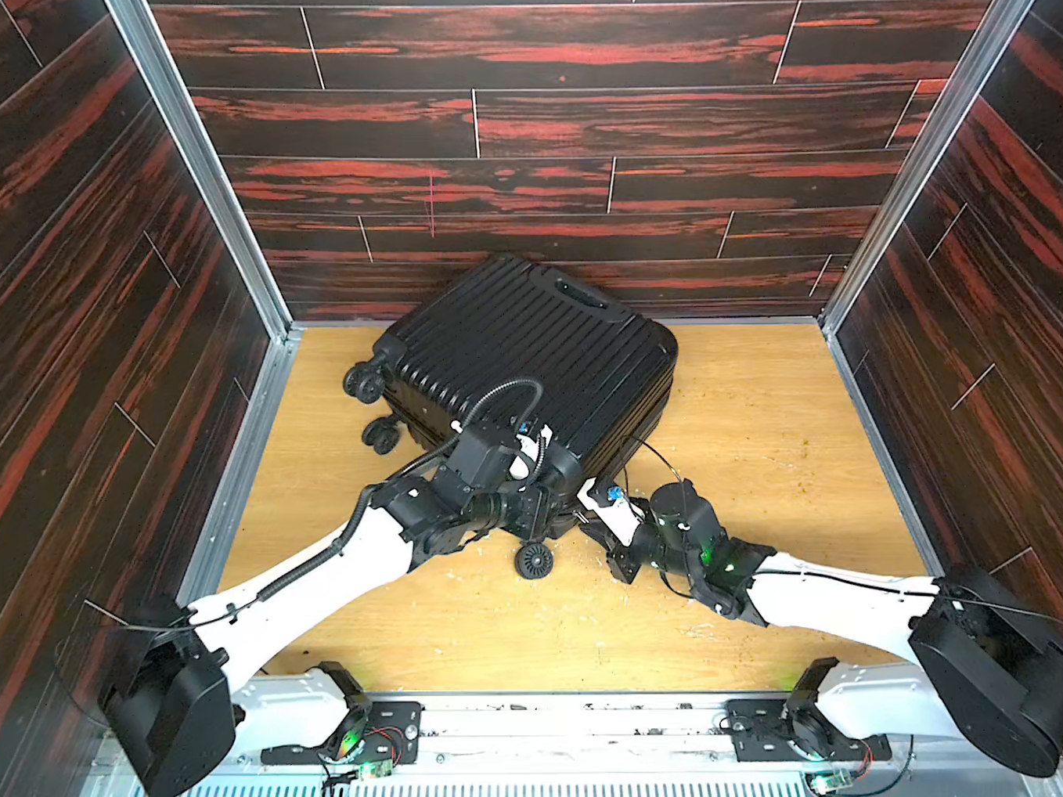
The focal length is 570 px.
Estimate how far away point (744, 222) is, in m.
1.048
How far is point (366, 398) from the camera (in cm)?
88.7
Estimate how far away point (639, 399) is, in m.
0.855
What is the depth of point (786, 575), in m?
0.596
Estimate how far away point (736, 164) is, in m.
0.965
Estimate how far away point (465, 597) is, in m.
0.871
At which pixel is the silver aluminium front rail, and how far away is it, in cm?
(477, 745), 74.6 cm
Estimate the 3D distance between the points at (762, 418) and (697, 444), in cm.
13.9
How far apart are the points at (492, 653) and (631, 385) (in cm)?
43.4
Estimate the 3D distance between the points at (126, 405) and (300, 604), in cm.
52.5
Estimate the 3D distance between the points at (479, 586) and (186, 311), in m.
0.642
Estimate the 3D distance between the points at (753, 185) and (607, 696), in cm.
84.4
